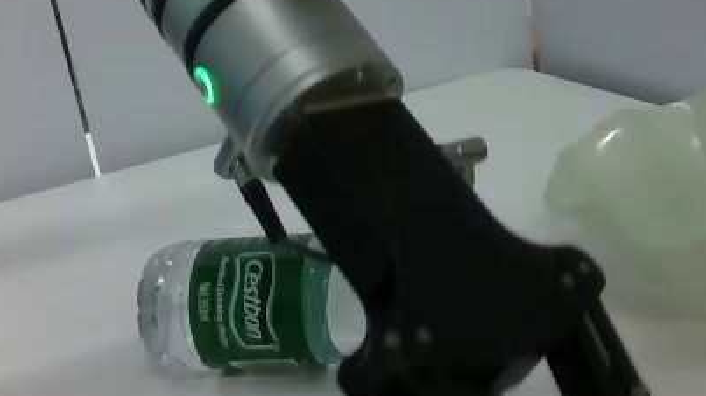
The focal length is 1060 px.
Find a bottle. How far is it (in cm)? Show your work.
Pixel: (258, 302)
Endpoints: (247, 239), (253, 367)
Size in pixels = sqrt((253 - 247)^2 + (367 - 239)^2) = 128 px
True size: about 5.7 cm
Distance from the camera = focal length * true size / size in pixels = 1060 * 5.7 / 128 = 47.2 cm
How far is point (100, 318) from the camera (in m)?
0.59
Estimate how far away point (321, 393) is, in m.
0.47
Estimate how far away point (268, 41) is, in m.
0.34
